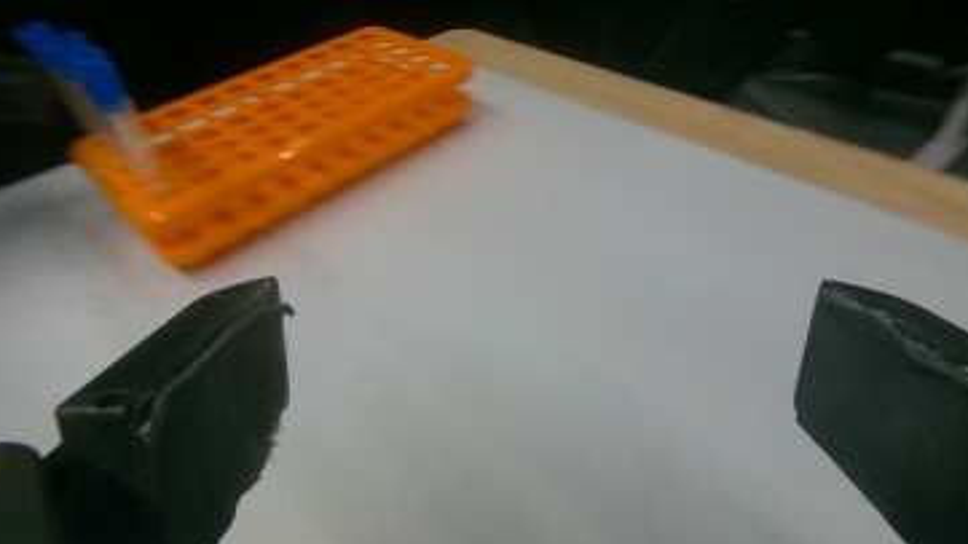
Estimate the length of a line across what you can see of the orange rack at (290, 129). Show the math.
Real size ~ 23.6 cm
Edges: (118, 210), (469, 69)
Size in the image = sqrt((469 - 118)**2 + (210 - 69)**2) = 378 px
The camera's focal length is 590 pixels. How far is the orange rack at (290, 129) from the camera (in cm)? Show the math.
Distance = focal length * real size / size in the image = 590 * 23.6 / 378 = 36.8 cm
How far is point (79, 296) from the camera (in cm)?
33.0
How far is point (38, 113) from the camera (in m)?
0.32
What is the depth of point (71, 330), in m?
0.31
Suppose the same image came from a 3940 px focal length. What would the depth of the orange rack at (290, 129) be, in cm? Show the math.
Distance = focal length * real size / size in the image = 3940 * 23.6 / 378 = 246.0 cm
